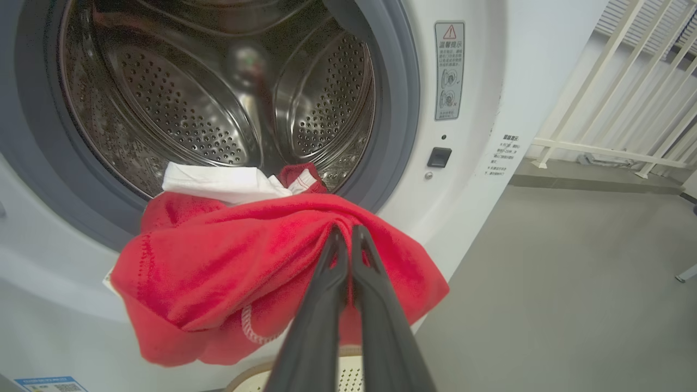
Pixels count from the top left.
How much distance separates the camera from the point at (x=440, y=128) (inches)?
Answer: 10.0 in
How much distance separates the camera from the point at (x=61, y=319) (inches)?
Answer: 9.8 in
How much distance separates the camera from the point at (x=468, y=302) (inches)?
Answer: 27.6 in
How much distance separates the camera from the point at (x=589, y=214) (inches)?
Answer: 50.0 in
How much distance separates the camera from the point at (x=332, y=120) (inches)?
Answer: 21.8 in
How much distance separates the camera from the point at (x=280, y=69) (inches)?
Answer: 19.1 in
